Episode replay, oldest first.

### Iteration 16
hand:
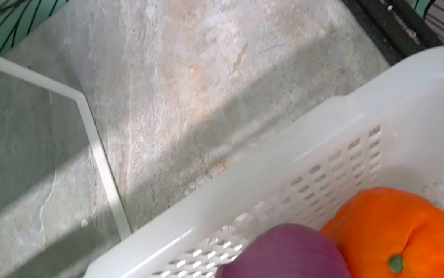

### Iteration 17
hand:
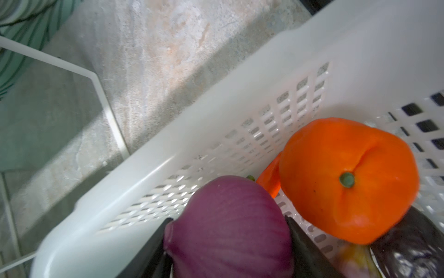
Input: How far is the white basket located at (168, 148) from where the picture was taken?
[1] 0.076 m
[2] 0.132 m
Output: [1] 0.076 m
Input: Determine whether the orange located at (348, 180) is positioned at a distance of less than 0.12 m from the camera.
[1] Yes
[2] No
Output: [1] Yes
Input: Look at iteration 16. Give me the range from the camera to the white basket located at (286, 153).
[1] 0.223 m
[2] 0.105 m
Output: [2] 0.105 m
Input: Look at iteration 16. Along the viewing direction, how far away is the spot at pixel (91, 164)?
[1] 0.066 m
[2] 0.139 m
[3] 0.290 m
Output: [3] 0.290 m
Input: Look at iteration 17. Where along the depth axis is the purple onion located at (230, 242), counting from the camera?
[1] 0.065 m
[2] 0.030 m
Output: [1] 0.065 m
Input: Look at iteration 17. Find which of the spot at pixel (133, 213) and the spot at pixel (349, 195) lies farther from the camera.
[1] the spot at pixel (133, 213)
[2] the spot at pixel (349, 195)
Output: [1] the spot at pixel (133, 213)
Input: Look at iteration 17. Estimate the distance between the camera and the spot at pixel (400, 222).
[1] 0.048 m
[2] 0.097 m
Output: [2] 0.097 m
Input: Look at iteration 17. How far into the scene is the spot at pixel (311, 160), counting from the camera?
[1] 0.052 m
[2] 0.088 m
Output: [2] 0.088 m
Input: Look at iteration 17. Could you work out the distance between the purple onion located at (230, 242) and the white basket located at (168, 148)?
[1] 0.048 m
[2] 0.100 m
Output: [1] 0.048 m
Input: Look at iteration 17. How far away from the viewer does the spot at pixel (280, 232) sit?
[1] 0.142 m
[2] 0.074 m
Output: [2] 0.074 m
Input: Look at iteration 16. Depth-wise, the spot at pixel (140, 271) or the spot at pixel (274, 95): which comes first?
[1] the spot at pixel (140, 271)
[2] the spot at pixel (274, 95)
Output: [1] the spot at pixel (140, 271)
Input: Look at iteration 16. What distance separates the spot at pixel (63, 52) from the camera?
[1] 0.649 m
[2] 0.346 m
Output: [2] 0.346 m
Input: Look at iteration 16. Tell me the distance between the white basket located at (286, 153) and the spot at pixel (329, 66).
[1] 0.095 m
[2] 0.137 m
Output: [2] 0.137 m
